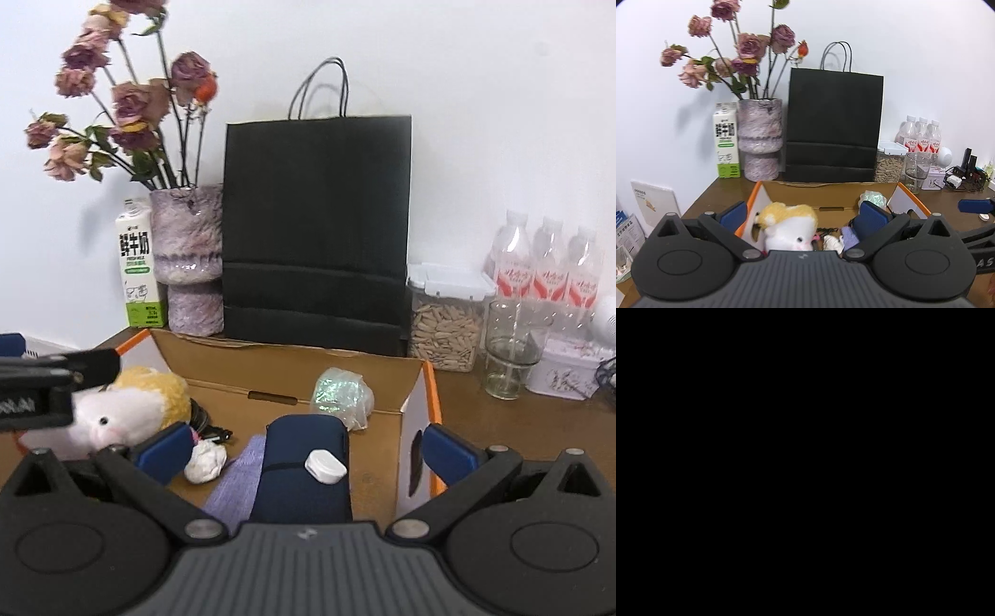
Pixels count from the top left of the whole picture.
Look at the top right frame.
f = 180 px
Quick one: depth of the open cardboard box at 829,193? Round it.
15 in
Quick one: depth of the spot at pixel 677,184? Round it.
26 in
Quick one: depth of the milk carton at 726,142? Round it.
19 in
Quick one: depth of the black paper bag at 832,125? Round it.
18 in
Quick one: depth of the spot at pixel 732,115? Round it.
19 in
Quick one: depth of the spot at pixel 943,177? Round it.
19 in
